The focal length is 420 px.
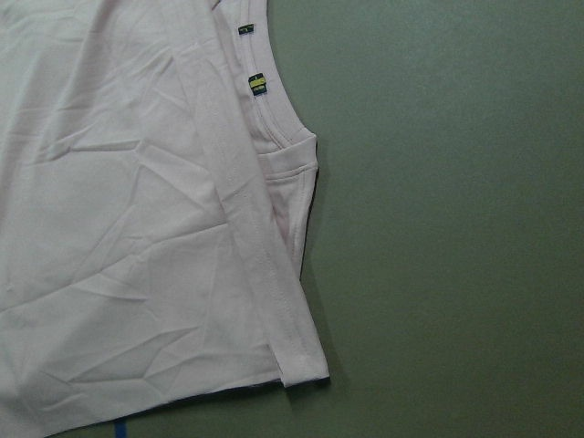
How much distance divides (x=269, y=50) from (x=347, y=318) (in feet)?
0.671

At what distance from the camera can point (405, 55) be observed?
11.32 inches

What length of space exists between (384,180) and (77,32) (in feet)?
1.037

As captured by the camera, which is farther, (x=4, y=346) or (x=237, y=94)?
(x=4, y=346)

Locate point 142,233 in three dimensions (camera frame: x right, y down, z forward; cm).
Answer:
(-11.5, 1.2, 32.3)

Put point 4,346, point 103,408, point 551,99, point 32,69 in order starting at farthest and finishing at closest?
point 32,69 > point 4,346 > point 103,408 > point 551,99

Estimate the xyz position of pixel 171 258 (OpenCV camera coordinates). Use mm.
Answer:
(-90, 30, 312)

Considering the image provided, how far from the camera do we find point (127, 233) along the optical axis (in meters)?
0.328

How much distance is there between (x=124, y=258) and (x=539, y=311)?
28.2cm

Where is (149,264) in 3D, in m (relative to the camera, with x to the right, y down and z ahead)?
(-0.108, 0.035, 0.316)

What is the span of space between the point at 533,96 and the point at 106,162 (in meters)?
0.315

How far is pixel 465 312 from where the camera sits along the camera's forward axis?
0.248 meters

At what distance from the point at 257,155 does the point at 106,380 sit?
199mm

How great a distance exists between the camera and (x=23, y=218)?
14.25 inches

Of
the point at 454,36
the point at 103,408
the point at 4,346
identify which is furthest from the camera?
the point at 4,346

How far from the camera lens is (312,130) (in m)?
0.299

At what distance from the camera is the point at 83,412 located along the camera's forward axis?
1.016ft

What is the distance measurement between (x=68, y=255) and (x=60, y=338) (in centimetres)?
6.5

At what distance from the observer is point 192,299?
0.986ft

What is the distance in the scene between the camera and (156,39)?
1.164 feet

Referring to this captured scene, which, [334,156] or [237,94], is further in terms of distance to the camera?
[237,94]

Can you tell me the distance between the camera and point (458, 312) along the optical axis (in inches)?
9.80
